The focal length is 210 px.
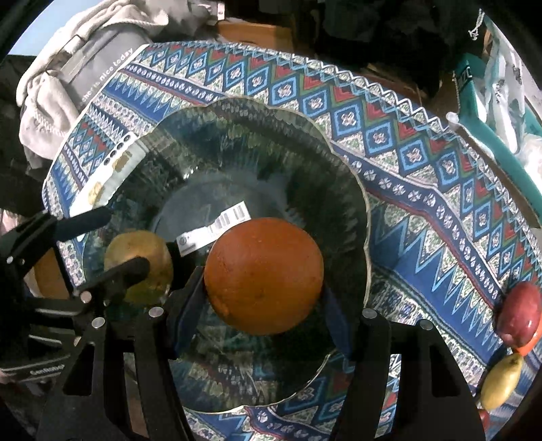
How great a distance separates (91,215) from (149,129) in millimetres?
163

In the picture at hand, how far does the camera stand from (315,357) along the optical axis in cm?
11.5

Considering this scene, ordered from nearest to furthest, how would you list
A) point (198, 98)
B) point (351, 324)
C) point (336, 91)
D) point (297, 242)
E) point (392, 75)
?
point (351, 324), point (297, 242), point (336, 91), point (198, 98), point (392, 75)

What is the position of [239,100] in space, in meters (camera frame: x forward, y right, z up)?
(0.154, -0.019, 0.099)

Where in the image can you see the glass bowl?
(352, 176)

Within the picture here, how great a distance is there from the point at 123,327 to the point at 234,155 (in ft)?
0.548

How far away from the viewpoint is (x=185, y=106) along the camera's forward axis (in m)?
0.228

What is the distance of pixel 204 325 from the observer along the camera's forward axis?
16.2 cm

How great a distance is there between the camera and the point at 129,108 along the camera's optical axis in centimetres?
25.7

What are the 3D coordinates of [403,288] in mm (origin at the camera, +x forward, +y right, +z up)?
(115, 98, -48)

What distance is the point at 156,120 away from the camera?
237 millimetres

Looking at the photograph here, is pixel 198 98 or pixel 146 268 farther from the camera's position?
pixel 198 98

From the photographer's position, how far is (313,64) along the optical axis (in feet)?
0.594

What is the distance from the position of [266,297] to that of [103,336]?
0.072m

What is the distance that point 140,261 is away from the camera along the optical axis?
0.126 meters

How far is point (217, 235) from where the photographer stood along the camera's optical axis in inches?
7.03

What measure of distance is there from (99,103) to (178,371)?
45.2 cm

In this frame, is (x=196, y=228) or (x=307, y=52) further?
(x=307, y=52)
